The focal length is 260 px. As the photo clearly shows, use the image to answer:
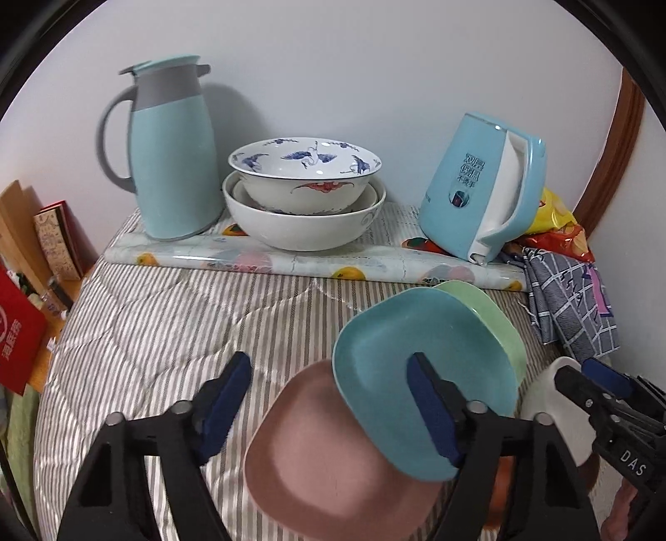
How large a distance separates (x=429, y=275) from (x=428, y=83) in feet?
0.960

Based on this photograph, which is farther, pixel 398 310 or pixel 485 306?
pixel 485 306

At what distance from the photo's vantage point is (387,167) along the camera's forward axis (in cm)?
37.9

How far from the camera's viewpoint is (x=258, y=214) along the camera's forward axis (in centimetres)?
22.3

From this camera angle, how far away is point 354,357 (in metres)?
0.181

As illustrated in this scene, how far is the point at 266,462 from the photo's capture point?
15.2 centimetres

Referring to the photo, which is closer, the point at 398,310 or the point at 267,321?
the point at 398,310

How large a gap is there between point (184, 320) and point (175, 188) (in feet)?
0.521

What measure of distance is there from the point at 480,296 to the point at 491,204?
4.56 inches

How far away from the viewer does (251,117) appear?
303mm

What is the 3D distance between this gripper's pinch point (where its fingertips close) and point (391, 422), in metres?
0.077

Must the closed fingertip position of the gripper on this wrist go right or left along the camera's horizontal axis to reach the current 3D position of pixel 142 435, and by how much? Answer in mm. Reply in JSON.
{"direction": "left", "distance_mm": 59}

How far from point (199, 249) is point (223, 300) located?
0.231ft

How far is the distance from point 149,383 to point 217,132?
1.155 ft

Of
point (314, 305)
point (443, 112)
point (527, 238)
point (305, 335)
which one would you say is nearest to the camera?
point (305, 335)

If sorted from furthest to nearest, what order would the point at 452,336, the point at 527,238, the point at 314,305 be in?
the point at 527,238 → the point at 314,305 → the point at 452,336

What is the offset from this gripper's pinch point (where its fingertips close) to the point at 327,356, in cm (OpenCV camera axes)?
(-0.1, 2.6, 9.8)

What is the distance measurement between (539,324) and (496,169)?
21.9 centimetres

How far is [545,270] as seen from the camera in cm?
25.6

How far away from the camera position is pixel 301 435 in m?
0.173

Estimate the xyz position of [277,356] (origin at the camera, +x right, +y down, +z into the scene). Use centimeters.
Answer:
(-4.6, 6.0, 22.3)

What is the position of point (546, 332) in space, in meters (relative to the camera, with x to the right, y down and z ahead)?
(0.298, 0.058, 0.253)

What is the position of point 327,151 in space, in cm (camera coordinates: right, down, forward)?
(-0.2, -20.0, 33.4)

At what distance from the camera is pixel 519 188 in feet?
0.708

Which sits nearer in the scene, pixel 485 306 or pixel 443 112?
pixel 485 306

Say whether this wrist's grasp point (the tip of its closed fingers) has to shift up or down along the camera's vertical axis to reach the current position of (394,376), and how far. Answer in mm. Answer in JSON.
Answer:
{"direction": "down", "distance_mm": 32}

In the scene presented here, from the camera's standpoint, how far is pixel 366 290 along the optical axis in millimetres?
284
